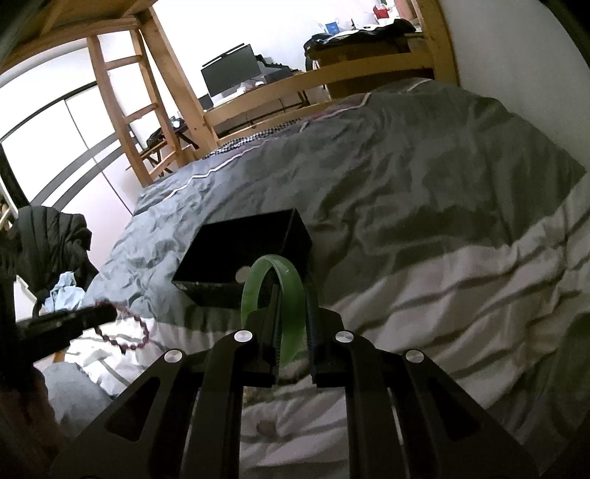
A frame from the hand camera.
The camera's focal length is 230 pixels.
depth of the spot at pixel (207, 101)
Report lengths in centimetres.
170.5 cm

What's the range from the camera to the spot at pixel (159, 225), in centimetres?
53.6 cm

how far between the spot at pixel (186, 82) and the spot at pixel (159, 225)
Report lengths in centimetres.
66.9 cm

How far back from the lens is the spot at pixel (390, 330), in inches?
7.5 in

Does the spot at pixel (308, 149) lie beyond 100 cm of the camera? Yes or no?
no

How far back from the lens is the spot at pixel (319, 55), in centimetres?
67.5 cm

